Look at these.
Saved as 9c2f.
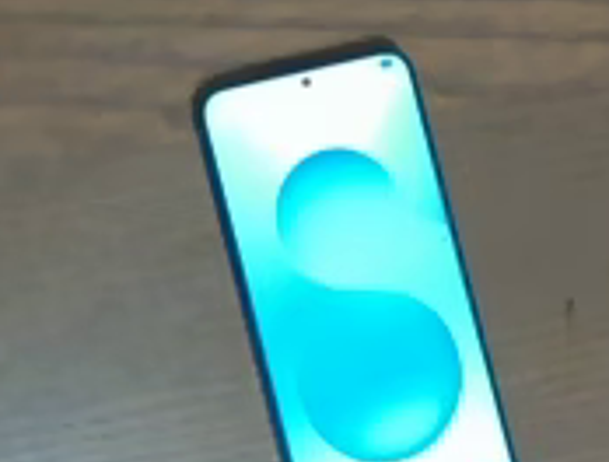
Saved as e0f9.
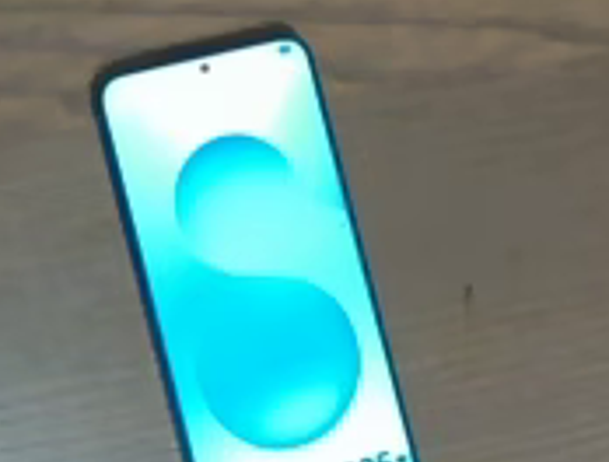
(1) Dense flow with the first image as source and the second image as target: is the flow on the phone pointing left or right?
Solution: left
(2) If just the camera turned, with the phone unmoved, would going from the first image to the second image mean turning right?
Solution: yes
